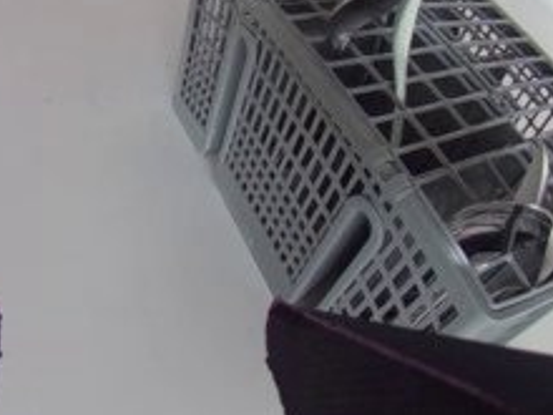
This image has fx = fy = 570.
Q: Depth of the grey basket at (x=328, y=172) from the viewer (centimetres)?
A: 21.6
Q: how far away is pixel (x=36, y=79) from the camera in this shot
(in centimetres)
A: 32.1
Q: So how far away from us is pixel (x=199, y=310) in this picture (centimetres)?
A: 26.5
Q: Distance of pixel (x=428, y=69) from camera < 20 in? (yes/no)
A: yes
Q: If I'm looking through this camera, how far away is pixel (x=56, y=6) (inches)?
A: 14.5
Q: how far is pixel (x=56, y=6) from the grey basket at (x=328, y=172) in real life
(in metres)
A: 0.265
